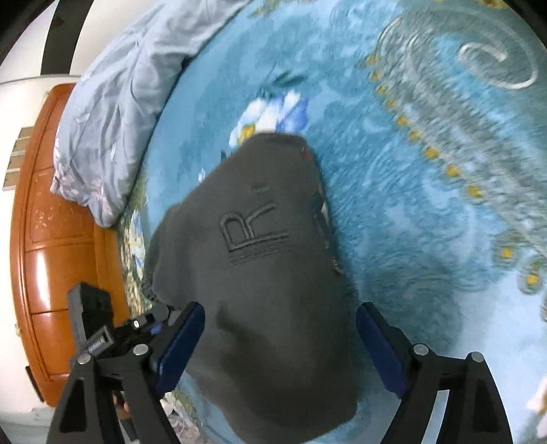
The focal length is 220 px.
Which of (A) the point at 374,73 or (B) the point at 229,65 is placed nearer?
(A) the point at 374,73

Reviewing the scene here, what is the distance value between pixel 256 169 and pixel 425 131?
0.107 m

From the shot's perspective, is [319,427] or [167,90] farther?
[167,90]

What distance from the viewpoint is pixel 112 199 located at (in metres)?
0.584

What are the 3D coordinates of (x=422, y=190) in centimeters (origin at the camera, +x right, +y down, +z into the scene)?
(8.1, -2.0, 10.2)

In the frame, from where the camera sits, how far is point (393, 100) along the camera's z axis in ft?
0.361

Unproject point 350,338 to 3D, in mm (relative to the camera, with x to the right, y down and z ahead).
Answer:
(50, 75, 124)

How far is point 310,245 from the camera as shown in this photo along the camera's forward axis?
0.410 ft

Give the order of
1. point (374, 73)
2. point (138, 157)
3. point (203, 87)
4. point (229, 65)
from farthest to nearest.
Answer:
1. point (138, 157)
2. point (203, 87)
3. point (229, 65)
4. point (374, 73)

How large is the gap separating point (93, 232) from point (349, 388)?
102.3 cm

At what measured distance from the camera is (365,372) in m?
0.117

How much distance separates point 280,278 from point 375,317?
54 mm

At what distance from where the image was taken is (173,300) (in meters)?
0.156

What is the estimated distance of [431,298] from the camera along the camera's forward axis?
0.311 feet

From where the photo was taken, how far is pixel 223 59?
0.252 meters

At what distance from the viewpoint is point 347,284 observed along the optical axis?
134mm

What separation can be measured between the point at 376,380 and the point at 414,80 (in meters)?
0.199
